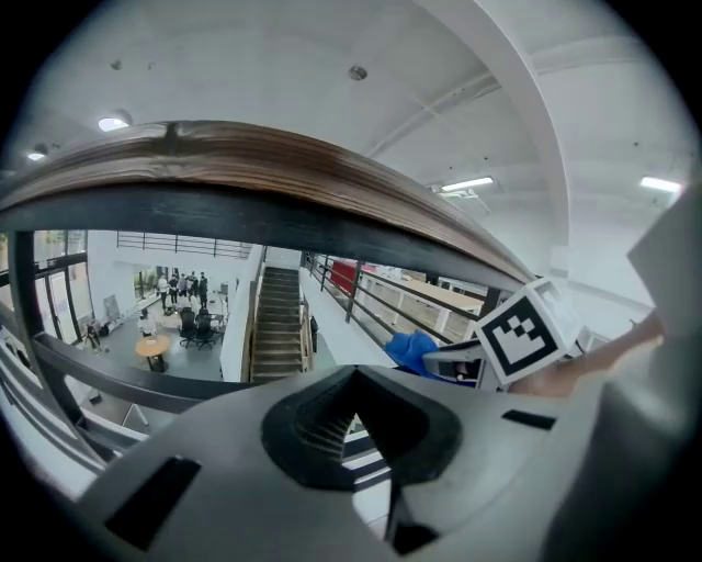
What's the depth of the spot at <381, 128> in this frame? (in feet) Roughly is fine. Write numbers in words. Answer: nine feet
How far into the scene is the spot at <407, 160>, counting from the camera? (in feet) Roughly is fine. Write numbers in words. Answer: eleven feet
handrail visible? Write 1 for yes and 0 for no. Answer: 1
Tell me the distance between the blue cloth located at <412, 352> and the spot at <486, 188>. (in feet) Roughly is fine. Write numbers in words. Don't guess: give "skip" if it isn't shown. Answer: sixteen feet
